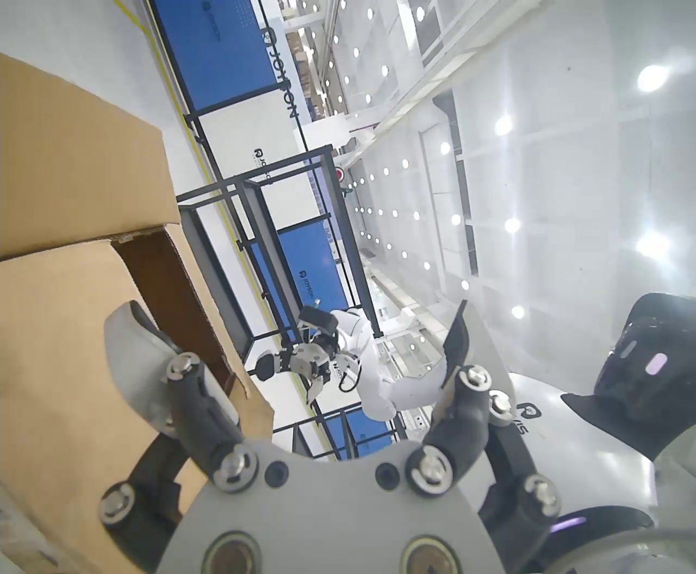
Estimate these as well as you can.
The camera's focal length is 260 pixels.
From where the picture was taken, the box wall at <65, 229> is about 0.17 metres away.
From where the picture was taken, the point at <431, 39> is about 3.68 metres away.
From where the picture was taken, the point at <383, 255> is about 7.00 metres away.
From where the picture was taken, the point at <434, 307> is about 5.95 metres away.
